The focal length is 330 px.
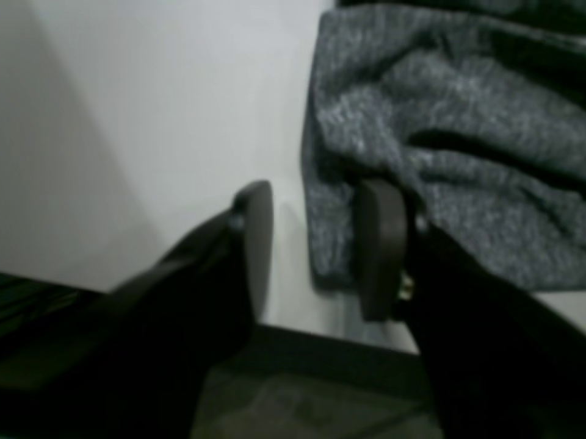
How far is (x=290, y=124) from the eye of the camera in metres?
0.106

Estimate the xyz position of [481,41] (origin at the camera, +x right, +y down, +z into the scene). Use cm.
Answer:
(5.8, -5.5, 9.7)

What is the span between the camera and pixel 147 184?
120 millimetres

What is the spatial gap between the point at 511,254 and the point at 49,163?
16.4 cm

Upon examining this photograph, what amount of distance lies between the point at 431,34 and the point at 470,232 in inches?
2.48

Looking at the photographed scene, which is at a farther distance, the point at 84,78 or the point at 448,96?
the point at 84,78

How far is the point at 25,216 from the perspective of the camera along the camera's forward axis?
13.2 centimetres

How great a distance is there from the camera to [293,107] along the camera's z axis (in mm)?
105

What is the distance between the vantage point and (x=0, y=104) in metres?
0.128

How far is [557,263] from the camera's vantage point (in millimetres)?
101

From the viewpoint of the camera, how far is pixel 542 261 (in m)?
0.101

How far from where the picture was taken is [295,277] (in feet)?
0.377

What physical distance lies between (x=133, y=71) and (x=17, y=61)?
4.6cm

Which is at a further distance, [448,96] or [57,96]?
[57,96]

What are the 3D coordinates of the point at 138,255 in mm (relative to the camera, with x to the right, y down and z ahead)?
(-55, 13, 124)

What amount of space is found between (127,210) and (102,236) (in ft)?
0.048

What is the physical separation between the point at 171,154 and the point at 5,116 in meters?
0.066

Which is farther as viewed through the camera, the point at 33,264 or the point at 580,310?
the point at 33,264

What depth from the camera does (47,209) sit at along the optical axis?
130 millimetres

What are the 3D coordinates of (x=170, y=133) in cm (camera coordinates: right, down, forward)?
(-4.1, -2.9, 11.5)
